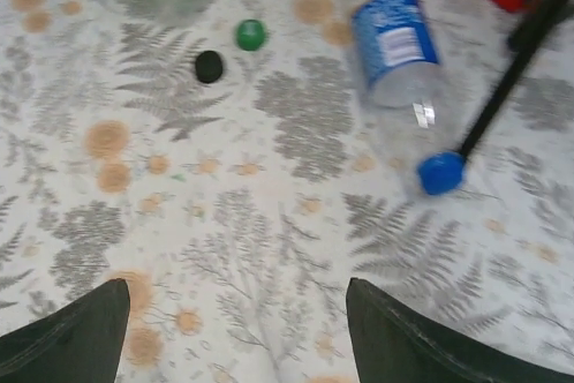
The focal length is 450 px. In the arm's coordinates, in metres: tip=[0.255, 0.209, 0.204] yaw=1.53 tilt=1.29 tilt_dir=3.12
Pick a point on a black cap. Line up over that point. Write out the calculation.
Black cap: pixel (209, 64)
Spot straight below the gripper: (261, 367)
Error right in the image ~ -0.043 m
Error up in the image ~ 0.265 m
Image right, in the arm's axes = (cos(yaw), sin(yaw)) = (cos(1.53), sin(1.53)) = (0.041, 0.999)
Image up, in the arm's axes = (-sin(yaw), cos(yaw)) = (-0.999, 0.041)
Move = error right * image right + error up * image up = -0.043 * (0.041, 0.999) + 0.265 * (-0.999, 0.041) = (-0.266, -0.032) m
Goal = tip + move = (0.255, 0.209) + (-0.266, -0.032) = (-0.011, 0.177) m
Length of the move = sqrt((-0.266)**2 + (-0.032)**2) = 0.268 m
Lined up before moving (within 0.02 m)? 0.268 >= 0.02, so no
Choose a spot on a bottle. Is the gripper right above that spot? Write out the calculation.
Bottle: pixel (408, 98)
Spot straight below the gripper: (261, 367)
Error right in the image ~ 0.124 m
Error up in the image ~ 0.203 m
Image right, in the arm's axes = (cos(yaw), sin(yaw)) = (cos(1.53), sin(1.53)) = (0.041, 0.999)
Image up, in the arm's axes = (-sin(yaw), cos(yaw)) = (-0.999, 0.041)
Move = error right * image right + error up * image up = 0.124 * (0.041, 0.999) + 0.203 * (-0.999, 0.041) = (-0.198, 0.132) m
Goal = tip + move = (0.255, 0.209) + (-0.198, 0.132) = (0.057, 0.341) m
Length of the move = sqrt((-0.198)**2 + 0.132**2) = 0.238 m
Lined up (within 0.02 m)? 0.238 >= 0.02, so no
